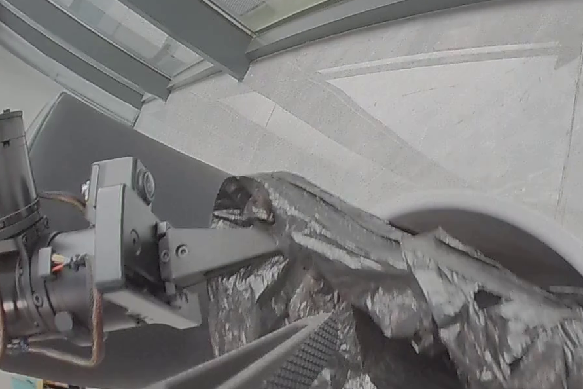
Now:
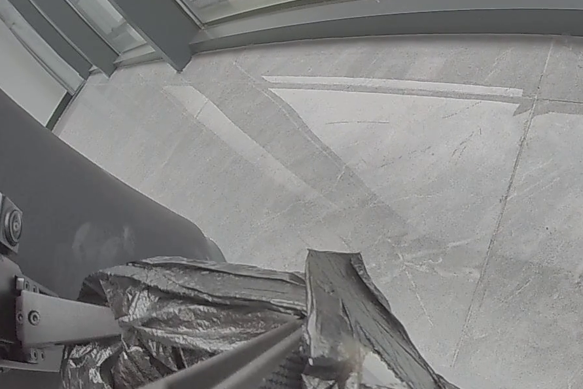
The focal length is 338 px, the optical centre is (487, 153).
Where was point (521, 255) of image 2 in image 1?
out of view
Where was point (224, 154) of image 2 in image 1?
[306, 142]
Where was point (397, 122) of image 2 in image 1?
[463, 84]
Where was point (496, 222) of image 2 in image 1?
[565, 153]
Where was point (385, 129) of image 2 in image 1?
[454, 93]
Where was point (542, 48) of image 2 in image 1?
[580, 0]
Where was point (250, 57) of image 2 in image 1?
[309, 54]
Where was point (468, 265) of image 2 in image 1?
[547, 191]
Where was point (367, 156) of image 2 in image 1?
[443, 118]
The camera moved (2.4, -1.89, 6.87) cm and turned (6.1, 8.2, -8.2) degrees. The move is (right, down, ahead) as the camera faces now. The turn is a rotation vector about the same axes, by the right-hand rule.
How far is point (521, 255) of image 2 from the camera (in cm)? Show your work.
Same point in image 1: out of view, so can't triangulate
Depth ≈ 32.8 cm
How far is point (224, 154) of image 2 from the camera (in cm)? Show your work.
Same point in image 1: (306, 142)
Lens distortion: too large to triangulate
Depth ≈ 54.0 cm
